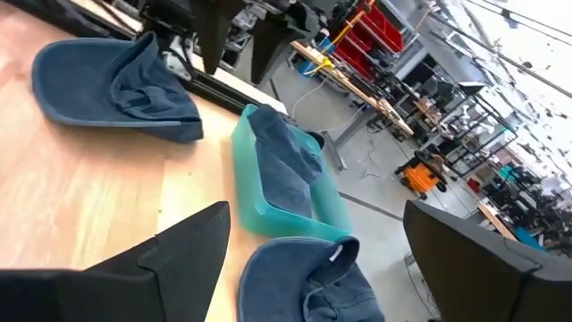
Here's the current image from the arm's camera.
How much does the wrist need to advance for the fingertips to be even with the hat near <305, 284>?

21.4 centimeters

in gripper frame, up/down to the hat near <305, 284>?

Down 23.8 centimeters

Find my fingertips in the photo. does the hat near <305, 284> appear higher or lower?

Lower

